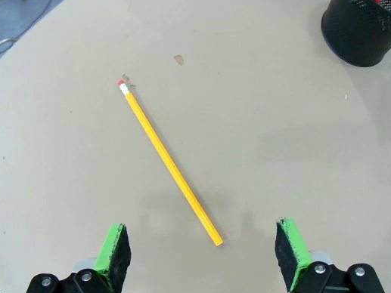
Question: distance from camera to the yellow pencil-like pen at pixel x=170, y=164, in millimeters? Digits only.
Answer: 248

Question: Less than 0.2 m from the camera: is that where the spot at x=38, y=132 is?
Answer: No.

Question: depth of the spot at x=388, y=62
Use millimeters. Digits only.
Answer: 234

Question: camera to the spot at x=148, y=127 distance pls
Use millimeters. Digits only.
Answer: 255

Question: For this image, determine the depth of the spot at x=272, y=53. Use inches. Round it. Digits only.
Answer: 10

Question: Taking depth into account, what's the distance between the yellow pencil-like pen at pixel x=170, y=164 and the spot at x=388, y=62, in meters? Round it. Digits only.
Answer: 0.25

